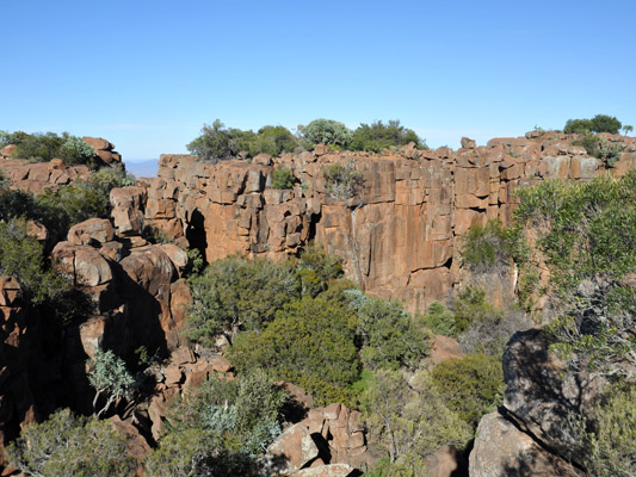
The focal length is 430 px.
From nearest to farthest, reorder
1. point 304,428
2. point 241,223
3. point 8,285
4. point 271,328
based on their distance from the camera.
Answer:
1. point 8,285
2. point 304,428
3. point 271,328
4. point 241,223

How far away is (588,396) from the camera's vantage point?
375 inches

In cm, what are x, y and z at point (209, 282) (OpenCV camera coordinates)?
(-546, 219, 2139)

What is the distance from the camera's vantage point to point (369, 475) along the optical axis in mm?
14174

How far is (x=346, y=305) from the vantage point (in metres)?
23.9

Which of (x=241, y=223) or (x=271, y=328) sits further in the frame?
(x=241, y=223)

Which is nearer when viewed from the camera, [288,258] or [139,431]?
[139,431]

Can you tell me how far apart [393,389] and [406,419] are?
58.6 inches

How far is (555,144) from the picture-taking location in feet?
117

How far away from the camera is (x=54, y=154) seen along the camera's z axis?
107 ft

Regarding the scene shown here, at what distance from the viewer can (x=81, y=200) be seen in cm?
2408

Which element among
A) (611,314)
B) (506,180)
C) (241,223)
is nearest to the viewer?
(611,314)

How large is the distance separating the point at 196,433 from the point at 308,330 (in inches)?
366

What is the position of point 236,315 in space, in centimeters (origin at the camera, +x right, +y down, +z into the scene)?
(-404, 382, 2118)

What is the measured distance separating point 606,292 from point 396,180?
73.1ft

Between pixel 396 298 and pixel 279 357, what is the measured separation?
1486 cm

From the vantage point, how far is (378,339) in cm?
2169

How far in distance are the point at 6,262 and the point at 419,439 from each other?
1497 centimetres

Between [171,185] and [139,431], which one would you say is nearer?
[139,431]

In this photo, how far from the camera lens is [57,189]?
27410 mm

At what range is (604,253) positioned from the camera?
991 centimetres

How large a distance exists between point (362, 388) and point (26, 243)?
570 inches

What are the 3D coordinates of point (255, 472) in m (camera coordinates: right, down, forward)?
(-1.85, 6.95, 12.66)
